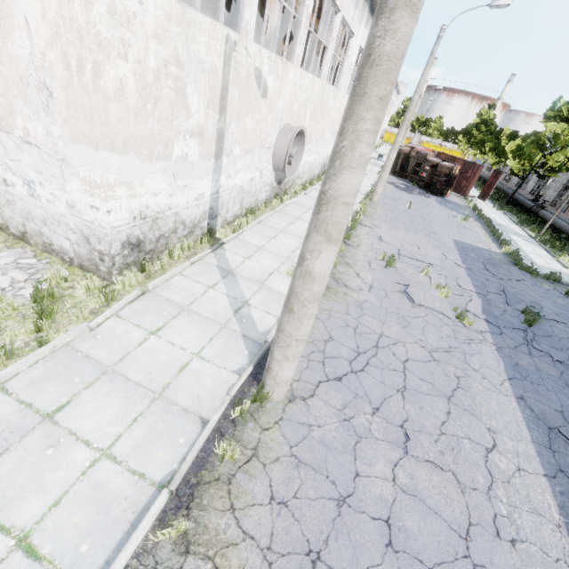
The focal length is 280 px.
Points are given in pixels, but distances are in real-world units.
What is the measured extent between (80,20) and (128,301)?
462 cm

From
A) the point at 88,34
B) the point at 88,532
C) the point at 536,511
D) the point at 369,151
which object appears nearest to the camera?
the point at 369,151

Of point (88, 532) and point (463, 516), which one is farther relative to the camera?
point (463, 516)

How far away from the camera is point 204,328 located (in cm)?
607

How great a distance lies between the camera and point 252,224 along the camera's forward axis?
11.0 m

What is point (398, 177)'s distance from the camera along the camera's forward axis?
3022 centimetres

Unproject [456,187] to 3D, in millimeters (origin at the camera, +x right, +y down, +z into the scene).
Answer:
(18197, -10298, 30094)

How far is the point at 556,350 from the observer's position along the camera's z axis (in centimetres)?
853

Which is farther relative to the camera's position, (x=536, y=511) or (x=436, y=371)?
(x=436, y=371)

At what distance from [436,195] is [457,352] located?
75.4 feet

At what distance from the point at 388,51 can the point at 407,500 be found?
5.52m

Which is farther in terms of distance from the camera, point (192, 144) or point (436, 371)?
point (192, 144)

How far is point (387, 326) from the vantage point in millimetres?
7621

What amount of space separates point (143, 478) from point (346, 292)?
657cm

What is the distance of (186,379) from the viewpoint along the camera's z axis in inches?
195

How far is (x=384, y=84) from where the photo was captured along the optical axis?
8.27 ft

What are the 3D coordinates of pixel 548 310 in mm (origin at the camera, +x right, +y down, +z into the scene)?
(10074, 999, 10836)

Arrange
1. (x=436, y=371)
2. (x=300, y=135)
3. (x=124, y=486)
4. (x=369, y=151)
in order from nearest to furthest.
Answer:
(x=369, y=151) < (x=124, y=486) < (x=436, y=371) < (x=300, y=135)

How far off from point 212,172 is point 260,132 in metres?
3.11

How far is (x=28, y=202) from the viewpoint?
20.7ft

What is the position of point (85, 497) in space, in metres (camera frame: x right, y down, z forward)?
(-2.37, 2.54, 3.40)

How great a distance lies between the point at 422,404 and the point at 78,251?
26.6 feet

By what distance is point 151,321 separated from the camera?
19.4ft
